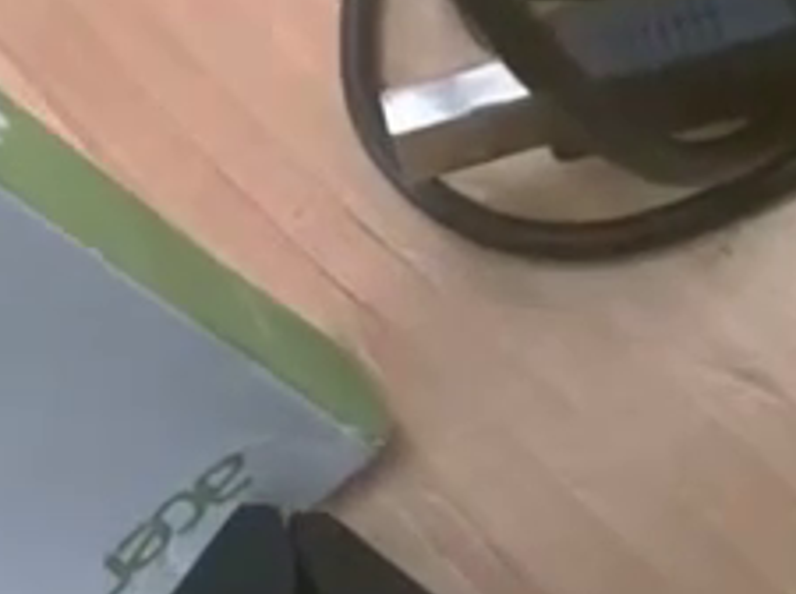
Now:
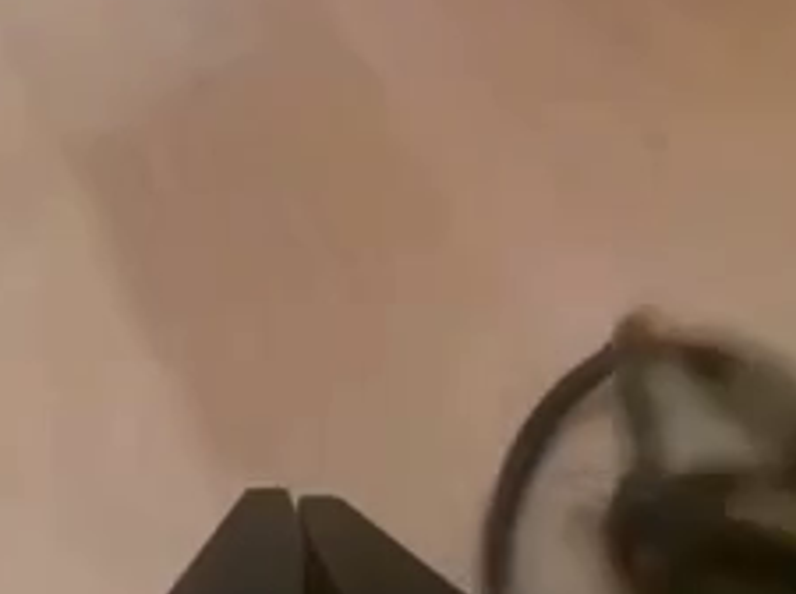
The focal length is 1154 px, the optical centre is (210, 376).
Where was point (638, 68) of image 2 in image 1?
out of view
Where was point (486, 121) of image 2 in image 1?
out of view
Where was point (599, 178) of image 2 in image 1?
out of view
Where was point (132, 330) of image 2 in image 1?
out of view
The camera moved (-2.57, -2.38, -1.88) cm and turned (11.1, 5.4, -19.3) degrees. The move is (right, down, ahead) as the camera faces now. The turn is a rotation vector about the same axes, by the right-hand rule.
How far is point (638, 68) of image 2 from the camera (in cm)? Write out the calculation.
Same point in image 1: out of view, so can't triangulate
Estimated depth ≈ 17.0 cm
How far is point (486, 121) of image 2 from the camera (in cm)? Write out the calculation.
Same point in image 1: out of view, so can't triangulate
Estimated depth ≈ 17.5 cm
